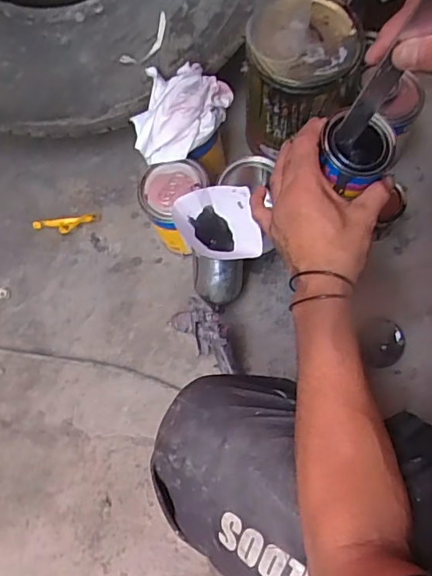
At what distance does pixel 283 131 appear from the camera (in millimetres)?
796

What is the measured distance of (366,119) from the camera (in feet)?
1.544

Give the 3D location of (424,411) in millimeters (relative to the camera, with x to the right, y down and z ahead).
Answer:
(318, 188, 760)

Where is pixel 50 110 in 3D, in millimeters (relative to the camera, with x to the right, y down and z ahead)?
(-258, -277, 845)

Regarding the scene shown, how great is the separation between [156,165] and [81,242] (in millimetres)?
228

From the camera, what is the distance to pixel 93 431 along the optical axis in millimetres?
791

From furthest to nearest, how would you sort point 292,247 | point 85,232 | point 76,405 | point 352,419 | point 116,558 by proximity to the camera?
point 85,232 → point 76,405 → point 116,558 → point 292,247 → point 352,419

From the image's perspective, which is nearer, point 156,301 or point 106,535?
point 106,535

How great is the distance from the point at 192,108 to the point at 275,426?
487 mm

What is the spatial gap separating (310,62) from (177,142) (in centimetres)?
21.1

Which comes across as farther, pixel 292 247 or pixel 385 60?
pixel 292 247

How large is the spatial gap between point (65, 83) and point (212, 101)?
0.800 feet

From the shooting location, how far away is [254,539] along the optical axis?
39.9cm

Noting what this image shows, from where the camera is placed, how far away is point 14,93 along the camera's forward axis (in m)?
0.828

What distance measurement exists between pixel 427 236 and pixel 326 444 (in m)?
0.582

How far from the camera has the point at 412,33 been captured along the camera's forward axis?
37.9 cm

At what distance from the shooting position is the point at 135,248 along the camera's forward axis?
902mm

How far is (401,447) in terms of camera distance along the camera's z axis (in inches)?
17.59

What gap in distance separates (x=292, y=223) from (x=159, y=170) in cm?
36.2

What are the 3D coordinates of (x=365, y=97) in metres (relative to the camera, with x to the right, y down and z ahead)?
(0.126, -0.159, 0.444)

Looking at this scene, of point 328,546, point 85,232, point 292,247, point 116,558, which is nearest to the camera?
point 328,546

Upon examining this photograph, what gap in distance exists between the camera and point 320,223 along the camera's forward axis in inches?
17.87
